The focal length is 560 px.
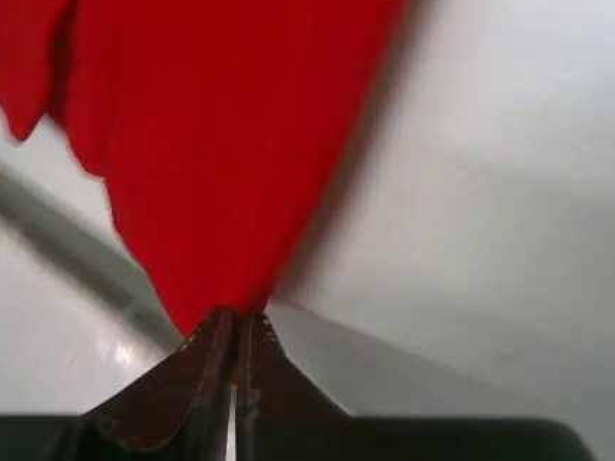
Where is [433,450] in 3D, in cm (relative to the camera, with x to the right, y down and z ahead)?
(0.7, 1.3, 3.3)

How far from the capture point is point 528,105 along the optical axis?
105 mm

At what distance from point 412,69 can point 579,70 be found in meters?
0.03

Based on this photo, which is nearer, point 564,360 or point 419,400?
point 564,360

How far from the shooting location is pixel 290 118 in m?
0.13

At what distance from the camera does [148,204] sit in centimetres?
17.1

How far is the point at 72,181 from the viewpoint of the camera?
0.22m

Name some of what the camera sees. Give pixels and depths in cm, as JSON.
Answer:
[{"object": "red cloth", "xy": [218, 96], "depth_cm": 14.1}]

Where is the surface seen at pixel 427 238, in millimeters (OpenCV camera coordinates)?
(26, 2, 125)

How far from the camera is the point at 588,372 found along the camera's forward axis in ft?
0.37

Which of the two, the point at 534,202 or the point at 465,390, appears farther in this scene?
the point at 465,390

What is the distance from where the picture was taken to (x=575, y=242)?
4.24 inches

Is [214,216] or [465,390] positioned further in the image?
[214,216]

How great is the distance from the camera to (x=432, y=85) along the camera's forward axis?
11.3 centimetres

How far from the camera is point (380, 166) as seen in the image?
0.13 metres

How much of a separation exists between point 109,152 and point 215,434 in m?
0.11

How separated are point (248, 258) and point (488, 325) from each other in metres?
0.06

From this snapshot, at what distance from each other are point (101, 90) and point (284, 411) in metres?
0.14
